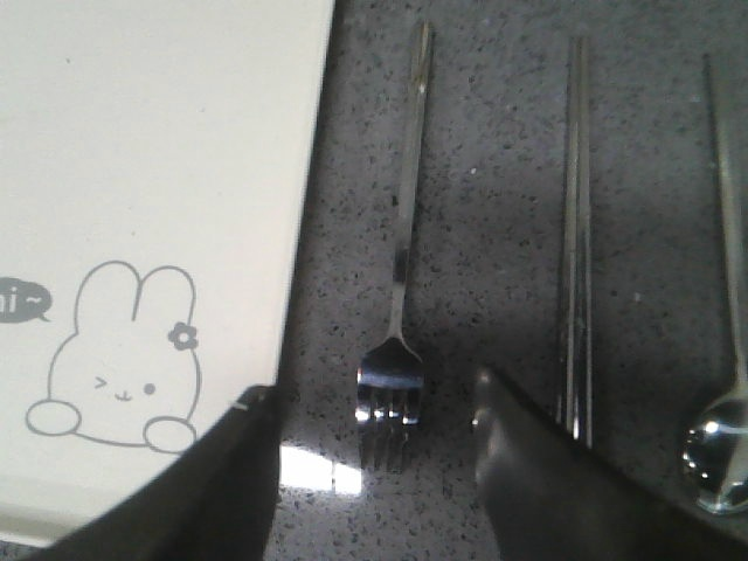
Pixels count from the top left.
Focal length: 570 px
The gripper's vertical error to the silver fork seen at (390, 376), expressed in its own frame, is 44 mm down.
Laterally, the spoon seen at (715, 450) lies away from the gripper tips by 123 mm to the right.
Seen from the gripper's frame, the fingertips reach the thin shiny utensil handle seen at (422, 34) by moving 18 mm to the right, 77 mm up and 170 mm forward.
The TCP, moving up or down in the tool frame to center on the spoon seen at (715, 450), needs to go 67 mm down.
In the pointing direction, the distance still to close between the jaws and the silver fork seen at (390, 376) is 90 mm.
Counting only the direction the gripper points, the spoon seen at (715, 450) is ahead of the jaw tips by 79 mm.
